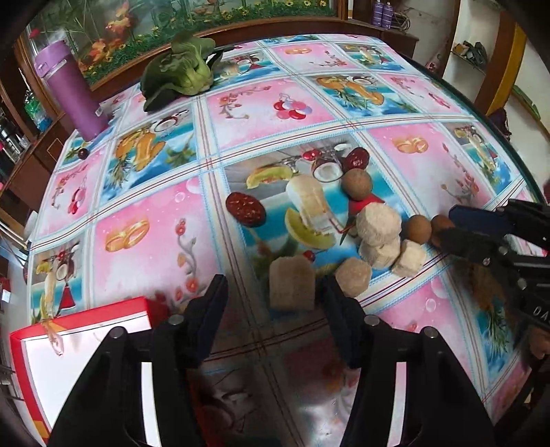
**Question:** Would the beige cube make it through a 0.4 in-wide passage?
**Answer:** no

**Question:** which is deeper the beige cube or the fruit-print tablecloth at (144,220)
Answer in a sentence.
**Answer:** The fruit-print tablecloth is more distant.

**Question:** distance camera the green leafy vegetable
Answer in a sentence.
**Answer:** I'd estimate 8.0 in.

